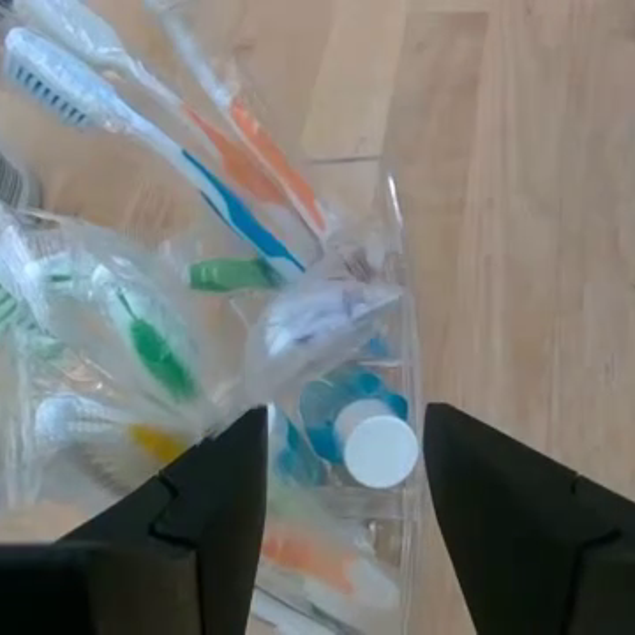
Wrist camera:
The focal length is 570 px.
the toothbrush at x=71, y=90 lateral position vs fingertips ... Left 0.071 meters
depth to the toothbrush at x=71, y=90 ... 0.158 meters
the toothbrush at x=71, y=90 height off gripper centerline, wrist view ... Up 0.062 meters
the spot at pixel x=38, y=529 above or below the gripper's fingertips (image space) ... Below
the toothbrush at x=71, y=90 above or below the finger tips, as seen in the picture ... Above
